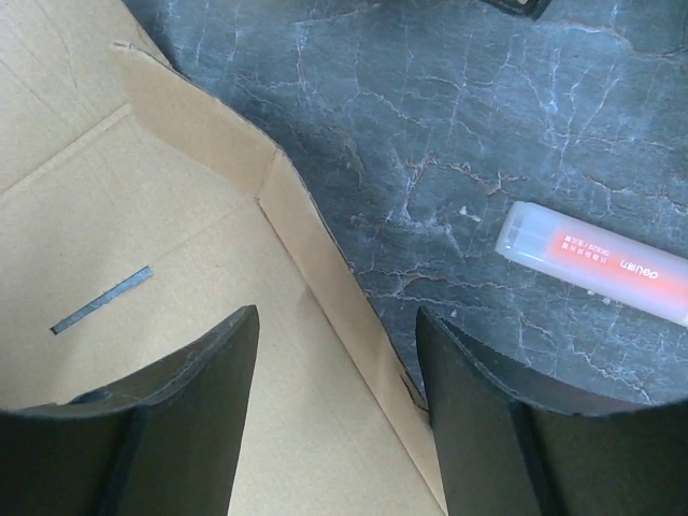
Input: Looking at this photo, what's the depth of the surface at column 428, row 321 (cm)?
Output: 13.0
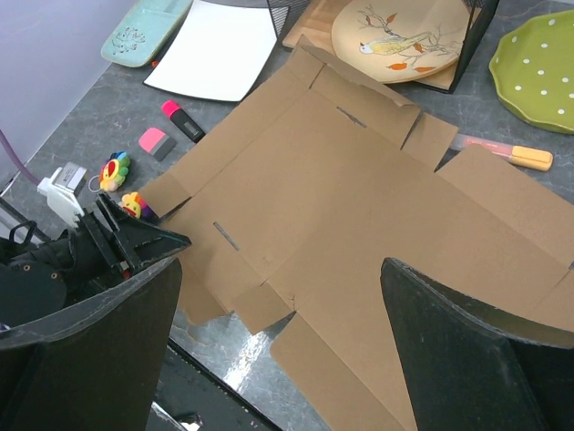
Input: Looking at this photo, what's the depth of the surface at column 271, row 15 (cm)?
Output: 60.5
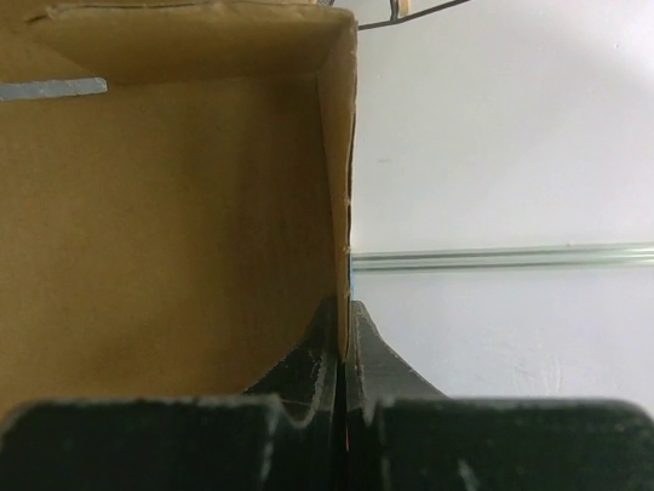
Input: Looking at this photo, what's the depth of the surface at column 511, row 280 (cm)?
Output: 77.9
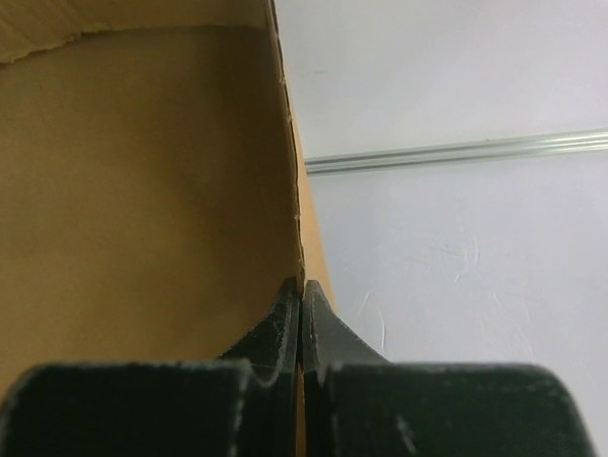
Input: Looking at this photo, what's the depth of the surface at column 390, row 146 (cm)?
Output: 79.6
